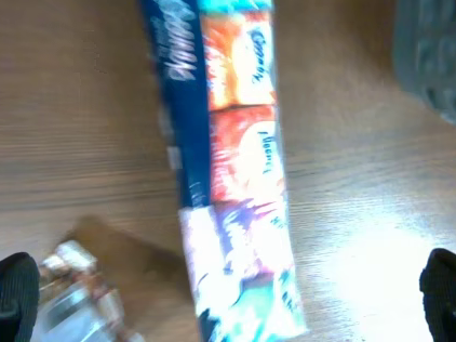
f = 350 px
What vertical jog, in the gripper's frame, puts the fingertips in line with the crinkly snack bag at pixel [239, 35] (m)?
0.04 m up
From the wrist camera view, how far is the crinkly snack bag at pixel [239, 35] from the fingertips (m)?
approx 0.14 m
